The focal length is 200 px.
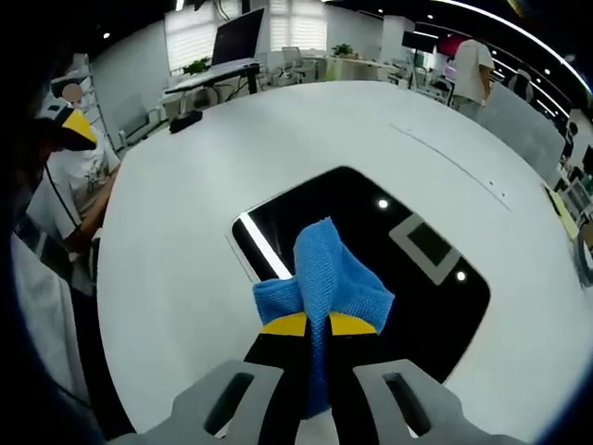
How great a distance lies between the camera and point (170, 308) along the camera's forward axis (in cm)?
12.8

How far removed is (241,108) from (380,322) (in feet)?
1.768

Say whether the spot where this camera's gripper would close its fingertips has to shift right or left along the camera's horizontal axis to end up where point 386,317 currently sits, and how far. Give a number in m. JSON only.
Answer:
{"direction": "right", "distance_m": 0.045}

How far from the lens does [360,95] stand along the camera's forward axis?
499 millimetres

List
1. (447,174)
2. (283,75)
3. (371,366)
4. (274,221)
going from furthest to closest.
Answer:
(283,75) > (447,174) > (274,221) > (371,366)

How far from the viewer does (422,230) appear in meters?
0.170

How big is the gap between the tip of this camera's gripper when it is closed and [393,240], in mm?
86

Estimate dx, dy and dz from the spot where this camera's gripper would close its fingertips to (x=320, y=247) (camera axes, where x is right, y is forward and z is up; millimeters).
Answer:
(-4, 1, 42)

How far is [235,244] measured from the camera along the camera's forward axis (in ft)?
0.539

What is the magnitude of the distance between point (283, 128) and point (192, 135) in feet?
0.695

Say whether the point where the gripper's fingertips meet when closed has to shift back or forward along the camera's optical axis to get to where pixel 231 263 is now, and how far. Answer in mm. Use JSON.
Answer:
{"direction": "forward", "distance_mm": 30}

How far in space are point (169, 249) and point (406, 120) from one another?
20.30 inches

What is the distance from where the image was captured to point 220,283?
14.6 centimetres

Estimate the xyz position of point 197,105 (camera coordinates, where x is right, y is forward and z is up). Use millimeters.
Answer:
(-1909, 2470, 2092)

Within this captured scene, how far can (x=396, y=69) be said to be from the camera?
248.4 cm

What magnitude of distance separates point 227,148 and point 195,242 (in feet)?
0.594

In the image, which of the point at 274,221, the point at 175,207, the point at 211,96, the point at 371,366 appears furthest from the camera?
the point at 211,96

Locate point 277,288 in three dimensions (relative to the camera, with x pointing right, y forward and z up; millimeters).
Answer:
(-20, 121, -40)

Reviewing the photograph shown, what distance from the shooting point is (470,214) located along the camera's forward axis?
0.628ft

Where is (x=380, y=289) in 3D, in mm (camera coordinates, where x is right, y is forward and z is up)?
(49, 123, -43)

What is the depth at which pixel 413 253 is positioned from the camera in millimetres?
155

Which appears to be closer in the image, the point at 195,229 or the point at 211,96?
the point at 195,229

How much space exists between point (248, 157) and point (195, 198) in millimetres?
99

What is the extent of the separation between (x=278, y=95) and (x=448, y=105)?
289.2cm

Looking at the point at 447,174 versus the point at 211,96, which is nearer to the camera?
the point at 447,174

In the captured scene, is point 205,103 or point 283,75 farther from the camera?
point 283,75

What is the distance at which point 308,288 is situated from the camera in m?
0.110
